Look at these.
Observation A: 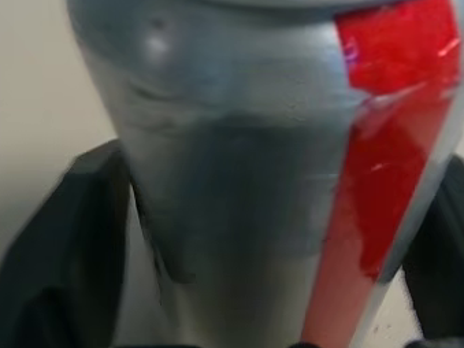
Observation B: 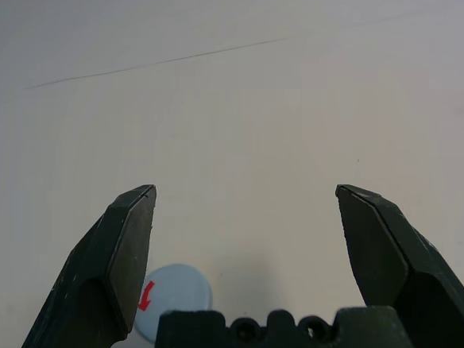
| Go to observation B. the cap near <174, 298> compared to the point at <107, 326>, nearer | point at <107, 326> |
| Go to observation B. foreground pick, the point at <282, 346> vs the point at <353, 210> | point at <282, 346> |
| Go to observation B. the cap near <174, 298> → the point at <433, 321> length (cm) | 15.3 |
